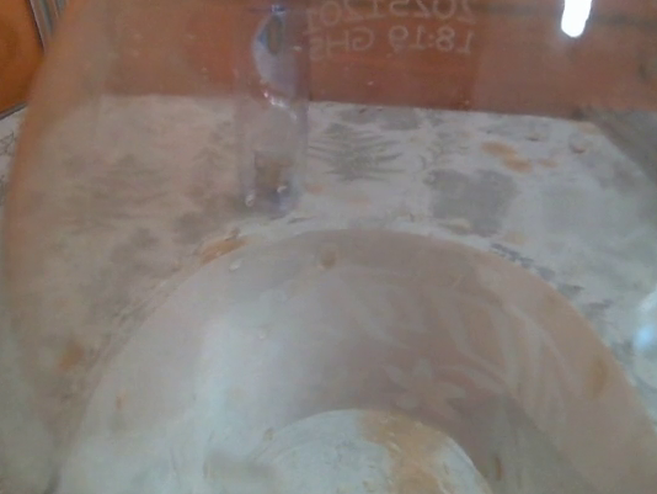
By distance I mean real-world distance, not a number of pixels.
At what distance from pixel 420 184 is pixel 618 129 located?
0.322 metres

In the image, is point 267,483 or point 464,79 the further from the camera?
point 464,79

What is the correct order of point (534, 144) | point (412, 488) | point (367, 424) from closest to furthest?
point (412, 488) < point (367, 424) < point (534, 144)

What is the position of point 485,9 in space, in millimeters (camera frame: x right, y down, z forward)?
(203, -306, 596)

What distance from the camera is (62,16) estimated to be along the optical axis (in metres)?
0.634

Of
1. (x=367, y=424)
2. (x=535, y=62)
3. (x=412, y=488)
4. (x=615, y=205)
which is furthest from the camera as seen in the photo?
(x=535, y=62)

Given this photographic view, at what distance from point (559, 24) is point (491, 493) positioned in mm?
606

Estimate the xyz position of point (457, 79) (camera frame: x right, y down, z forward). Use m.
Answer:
(0.176, -0.229, 0.641)

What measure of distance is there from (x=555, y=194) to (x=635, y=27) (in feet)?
1.138

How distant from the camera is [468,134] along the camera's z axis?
0.549m

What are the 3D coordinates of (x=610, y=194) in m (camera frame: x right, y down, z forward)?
(0.267, -0.050, 0.437)

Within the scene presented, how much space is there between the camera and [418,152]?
19.86 inches

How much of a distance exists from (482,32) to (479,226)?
0.356 metres

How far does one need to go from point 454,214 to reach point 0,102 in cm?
57.4

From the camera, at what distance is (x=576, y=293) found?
1.030 feet

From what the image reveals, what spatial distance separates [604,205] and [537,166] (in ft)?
0.278

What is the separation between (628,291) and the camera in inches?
12.55

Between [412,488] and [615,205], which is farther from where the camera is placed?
[615,205]

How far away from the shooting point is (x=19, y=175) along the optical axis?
437 mm

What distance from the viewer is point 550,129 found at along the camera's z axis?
0.574 m

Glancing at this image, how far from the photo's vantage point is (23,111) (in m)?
0.565

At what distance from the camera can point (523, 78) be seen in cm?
63.7

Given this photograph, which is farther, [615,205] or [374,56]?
[374,56]
